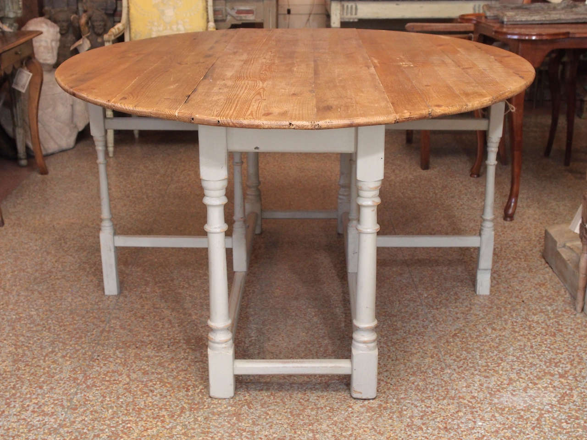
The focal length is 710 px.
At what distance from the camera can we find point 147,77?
167cm

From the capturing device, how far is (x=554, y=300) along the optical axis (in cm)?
221

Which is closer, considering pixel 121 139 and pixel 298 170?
pixel 298 170

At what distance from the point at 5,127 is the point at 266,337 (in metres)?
2.35

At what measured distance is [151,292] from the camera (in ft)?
7.50

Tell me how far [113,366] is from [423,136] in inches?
81.3

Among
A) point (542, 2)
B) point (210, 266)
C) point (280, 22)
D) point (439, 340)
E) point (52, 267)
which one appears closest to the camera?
point (210, 266)

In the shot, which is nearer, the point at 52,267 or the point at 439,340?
the point at 439,340

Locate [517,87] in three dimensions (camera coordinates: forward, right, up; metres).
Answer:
(1.57, 0.50, 0.29)

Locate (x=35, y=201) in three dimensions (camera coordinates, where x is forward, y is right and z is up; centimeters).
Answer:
(312, -113, 8)

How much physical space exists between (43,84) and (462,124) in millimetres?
2544

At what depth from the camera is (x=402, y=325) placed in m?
2.08

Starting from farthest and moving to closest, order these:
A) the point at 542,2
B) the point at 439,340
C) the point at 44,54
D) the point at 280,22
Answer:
the point at 280,22
the point at 44,54
the point at 542,2
the point at 439,340

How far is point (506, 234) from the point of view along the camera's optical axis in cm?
272

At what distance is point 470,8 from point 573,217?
1618 mm

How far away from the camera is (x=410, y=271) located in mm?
2432

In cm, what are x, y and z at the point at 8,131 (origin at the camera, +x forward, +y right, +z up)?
(370, -149, 46)

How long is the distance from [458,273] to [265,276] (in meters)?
0.66

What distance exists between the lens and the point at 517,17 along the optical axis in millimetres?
2781

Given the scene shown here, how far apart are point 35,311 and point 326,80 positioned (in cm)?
118

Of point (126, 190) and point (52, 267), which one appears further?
point (126, 190)

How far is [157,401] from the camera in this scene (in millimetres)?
1719

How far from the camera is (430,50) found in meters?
2.04
